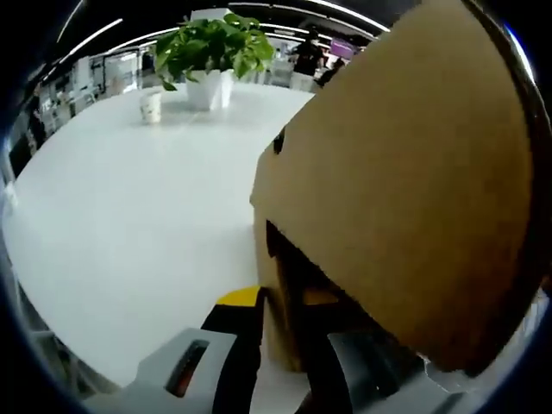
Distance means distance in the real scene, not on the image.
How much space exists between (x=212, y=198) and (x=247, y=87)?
0.791 meters

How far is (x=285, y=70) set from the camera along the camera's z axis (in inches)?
94.50

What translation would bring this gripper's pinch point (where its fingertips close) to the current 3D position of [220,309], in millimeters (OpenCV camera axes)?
(-28, 1, -48)

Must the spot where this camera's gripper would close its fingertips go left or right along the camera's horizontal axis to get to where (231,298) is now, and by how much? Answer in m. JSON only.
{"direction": "left", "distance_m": 0.025}

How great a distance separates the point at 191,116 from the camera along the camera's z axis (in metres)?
0.411

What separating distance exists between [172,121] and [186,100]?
0.220 metres

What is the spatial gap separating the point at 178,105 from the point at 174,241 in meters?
0.535

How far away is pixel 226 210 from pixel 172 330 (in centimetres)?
15.4

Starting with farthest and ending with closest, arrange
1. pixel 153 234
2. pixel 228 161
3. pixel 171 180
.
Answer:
pixel 228 161, pixel 171 180, pixel 153 234

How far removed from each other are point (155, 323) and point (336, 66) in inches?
125.24

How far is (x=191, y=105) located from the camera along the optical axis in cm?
44.4

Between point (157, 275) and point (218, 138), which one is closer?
point (157, 275)

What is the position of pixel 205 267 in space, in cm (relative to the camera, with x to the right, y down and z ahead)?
(-7.7, 6.2, 16.4)

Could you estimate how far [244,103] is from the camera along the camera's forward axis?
1.800 ft

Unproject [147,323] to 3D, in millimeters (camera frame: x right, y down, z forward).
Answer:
(-124, 109, 107)

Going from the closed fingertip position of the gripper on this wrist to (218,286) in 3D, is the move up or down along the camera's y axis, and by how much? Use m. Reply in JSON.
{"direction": "down", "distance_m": 0.026}

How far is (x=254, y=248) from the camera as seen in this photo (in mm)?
191

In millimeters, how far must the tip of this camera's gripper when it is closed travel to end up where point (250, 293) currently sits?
32

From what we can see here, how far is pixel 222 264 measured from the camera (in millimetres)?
170

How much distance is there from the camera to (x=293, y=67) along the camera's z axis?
218.4 centimetres

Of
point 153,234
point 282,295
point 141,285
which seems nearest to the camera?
point 282,295

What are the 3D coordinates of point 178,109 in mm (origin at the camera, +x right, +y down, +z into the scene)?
(-330, -306, 451)

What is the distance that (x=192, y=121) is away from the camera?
15.38 inches

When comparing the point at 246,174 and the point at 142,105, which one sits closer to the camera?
the point at 246,174

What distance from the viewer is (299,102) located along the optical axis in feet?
2.228

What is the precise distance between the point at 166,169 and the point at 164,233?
0.129 m
